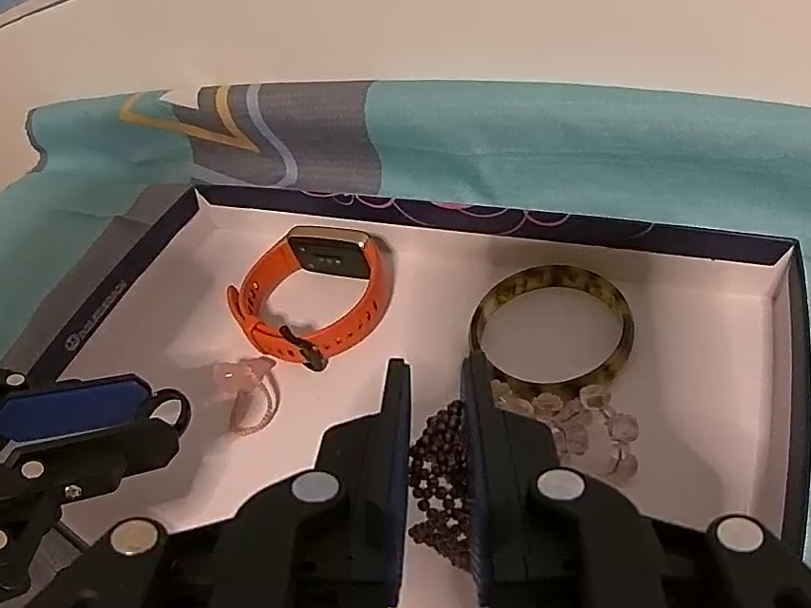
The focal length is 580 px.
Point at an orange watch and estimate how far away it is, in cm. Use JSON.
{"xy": [324, 250], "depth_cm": 25.5}
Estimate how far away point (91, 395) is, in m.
0.165
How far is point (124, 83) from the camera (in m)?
0.431
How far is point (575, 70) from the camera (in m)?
0.272
